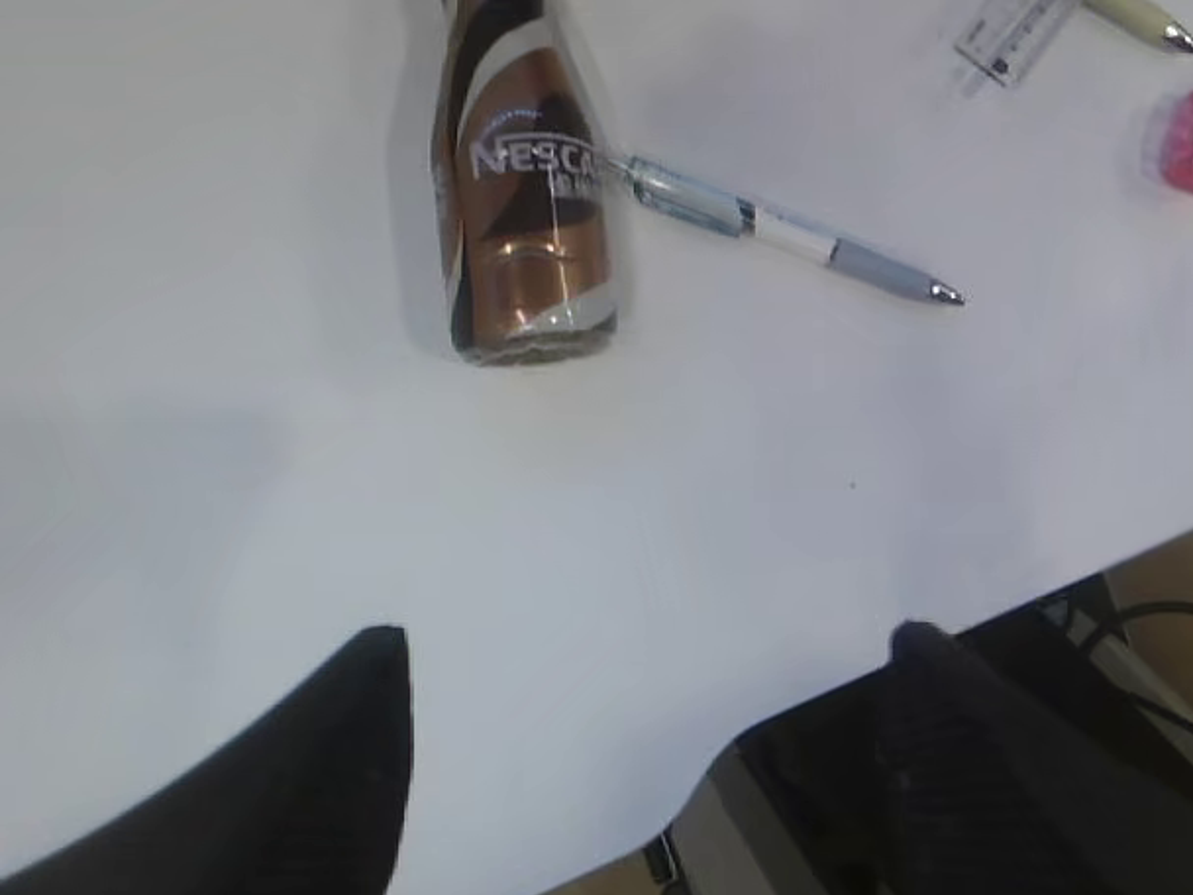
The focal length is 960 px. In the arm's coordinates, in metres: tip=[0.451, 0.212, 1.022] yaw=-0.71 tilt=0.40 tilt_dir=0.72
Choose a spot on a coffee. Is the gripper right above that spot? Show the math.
Coffee: pixel (522, 187)
Where the gripper would land: (597, 539)
Error right in the picture ≈ -0.027 m
Error up in the picture ≈ 0.118 m
Picture right, in the arm's axes = (cos(yaw), sin(yaw)) = (cos(-0.71), sin(-0.71)) = (0.758, -0.652)
Picture up, in the arm's axes = (-sin(yaw), cos(yaw)) = (0.652, 0.758)
Move = error right × picture right + error up × picture up = -0.027 × (0.758, -0.652) + 0.118 × (0.652, 0.758) = (0.056, 0.107) m
New position = tip + move = (0.451, 0.212) + (0.056, 0.107) = (0.507, 0.319) m
Length of the move = √(0.056² + 0.107²) = 0.121 m
Lined up (within 0.02 m)? 0.121 ≥ 0.02, so no
